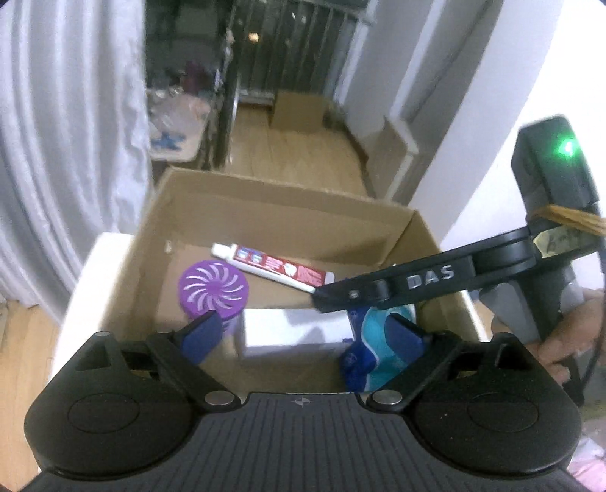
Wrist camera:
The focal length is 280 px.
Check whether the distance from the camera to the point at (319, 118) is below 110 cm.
no
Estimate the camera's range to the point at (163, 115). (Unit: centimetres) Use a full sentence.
From the lens, the point at (163, 115) is about 64.3 cm away.
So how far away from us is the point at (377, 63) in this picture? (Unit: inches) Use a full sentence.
From the viewpoint of this photo, the point at (377, 63) is 56.8 in away.
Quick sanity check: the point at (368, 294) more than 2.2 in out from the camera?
yes
